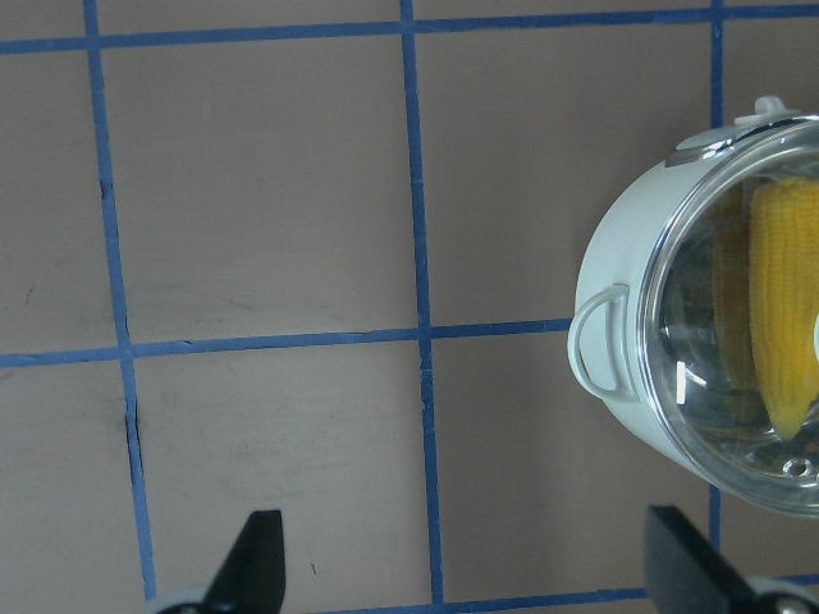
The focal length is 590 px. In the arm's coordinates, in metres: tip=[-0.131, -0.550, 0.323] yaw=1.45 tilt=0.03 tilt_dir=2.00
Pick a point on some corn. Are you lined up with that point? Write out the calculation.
Corn: at (783, 267)
Spot straight below the gripper: (419, 344)
Offset right in the picture ≈ 0.241 m
Offset up in the picture ≈ 0.061 m
Picture right, in the arm's axes = (cos(yaw), sin(yaw)) = (cos(1.45), sin(1.45)) = (0.121, 0.993)
Picture up, in the arm's axes = (-sin(yaw), cos(yaw)) = (-0.993, 0.121)
Move = offset right * picture right + offset up * picture up = 0.241 * (0.121, 0.993) + 0.061 * (-0.993, 0.121) = (-0.031, 0.247) m
New position = tip + move = (-0.131, -0.550) + (-0.031, 0.247) = (-0.162, -0.303) m
Length of the move = sqrt((-0.031)^2 + 0.247^2) = 0.249 m
Lined up (within 0.02 m)? 0.249 >= 0.02, so no
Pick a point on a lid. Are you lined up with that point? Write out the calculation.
Lid: at (730, 297)
Spot straight below the gripper: (419, 344)
Offset right in the picture ≈ 0.226 m
Offset up in the picture ≈ 0.039 m
Picture right, in the arm's axes = (cos(yaw), sin(yaw)) = (cos(1.45), sin(1.45)) = (0.121, 0.993)
Picture up, in the arm's axes = (-sin(yaw), cos(yaw)) = (-0.993, 0.121)
Move = offset right * picture right + offset up * picture up = 0.226 * (0.121, 0.993) + 0.039 * (-0.993, 0.121) = (-0.011, 0.229) m
New position = tip + move = (-0.131, -0.550) + (-0.011, 0.229) = (-0.142, -0.321) m
Length of the move = sqrt((-0.011)^2 + 0.229^2) = 0.229 m
Lined up (within 0.02 m)? 0.229 >= 0.02, so no
